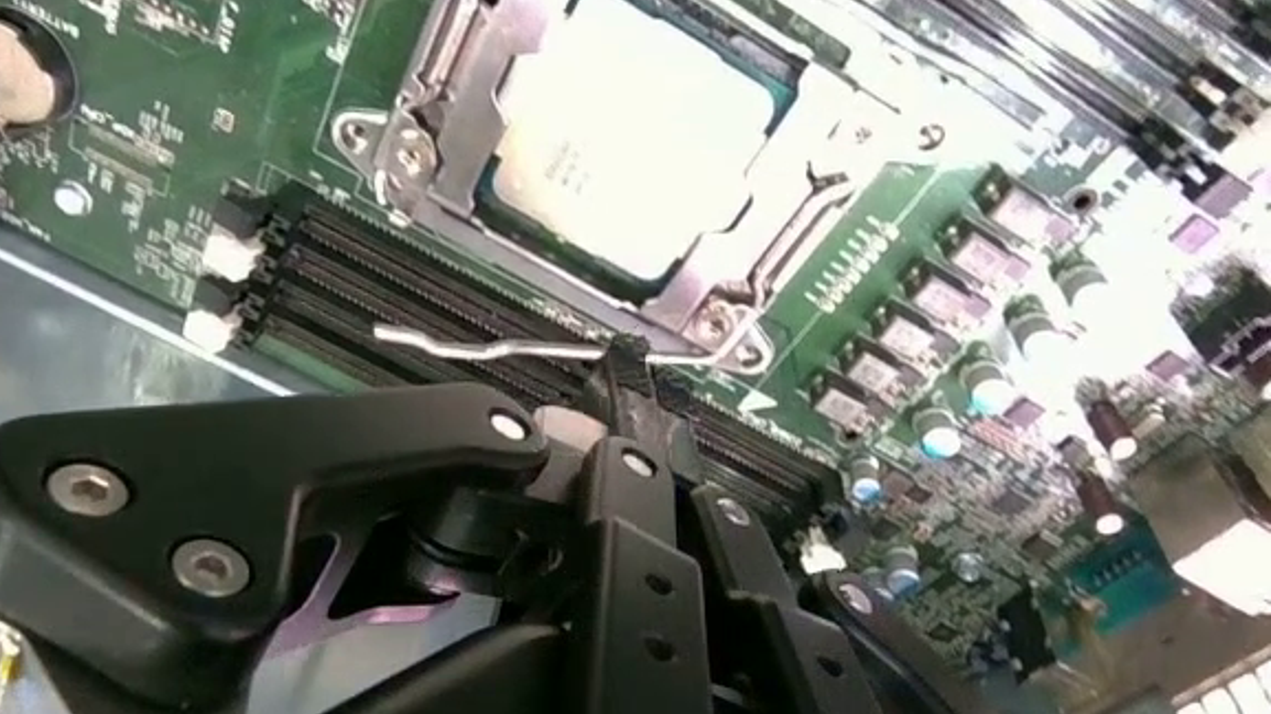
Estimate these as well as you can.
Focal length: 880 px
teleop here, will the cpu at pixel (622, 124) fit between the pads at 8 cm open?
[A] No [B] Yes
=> B
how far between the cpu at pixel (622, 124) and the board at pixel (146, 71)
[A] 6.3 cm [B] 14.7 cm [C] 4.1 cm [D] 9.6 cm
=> D
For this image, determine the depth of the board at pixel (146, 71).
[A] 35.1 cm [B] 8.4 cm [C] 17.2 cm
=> C
